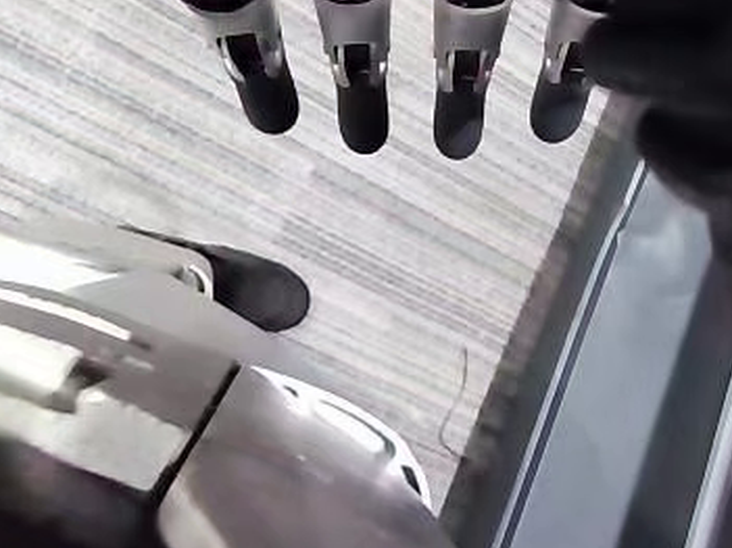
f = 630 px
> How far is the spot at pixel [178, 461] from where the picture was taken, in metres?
about 0.126m
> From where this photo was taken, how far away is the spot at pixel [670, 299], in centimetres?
about 54.9cm
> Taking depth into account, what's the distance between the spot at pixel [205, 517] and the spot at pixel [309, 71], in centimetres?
about 57.7cm
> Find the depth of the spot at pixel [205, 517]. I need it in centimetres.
about 11.4cm
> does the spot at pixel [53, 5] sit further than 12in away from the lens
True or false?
true
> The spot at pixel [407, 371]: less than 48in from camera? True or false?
true
